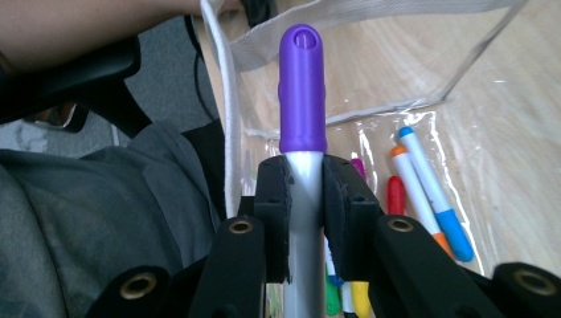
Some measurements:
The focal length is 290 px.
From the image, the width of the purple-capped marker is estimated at 20 mm.
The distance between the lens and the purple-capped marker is 114 mm.
